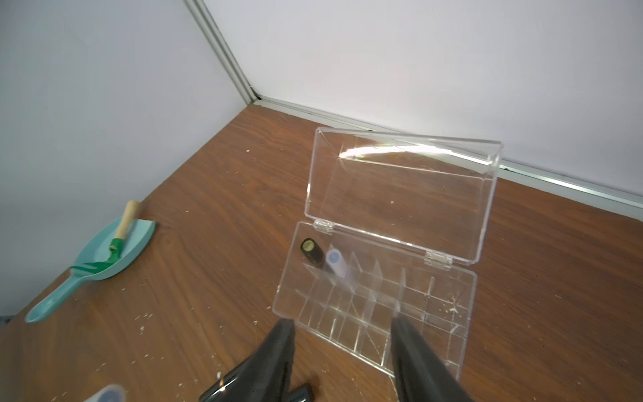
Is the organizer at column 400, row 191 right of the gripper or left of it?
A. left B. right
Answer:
B
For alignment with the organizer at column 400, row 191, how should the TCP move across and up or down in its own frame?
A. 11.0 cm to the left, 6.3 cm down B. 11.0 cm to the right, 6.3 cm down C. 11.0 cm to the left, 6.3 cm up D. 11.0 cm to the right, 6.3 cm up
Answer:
B
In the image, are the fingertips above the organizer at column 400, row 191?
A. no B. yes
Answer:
A
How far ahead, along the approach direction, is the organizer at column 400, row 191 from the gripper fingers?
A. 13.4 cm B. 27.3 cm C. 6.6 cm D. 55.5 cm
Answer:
B
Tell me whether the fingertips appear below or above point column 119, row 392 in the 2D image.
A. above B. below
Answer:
A
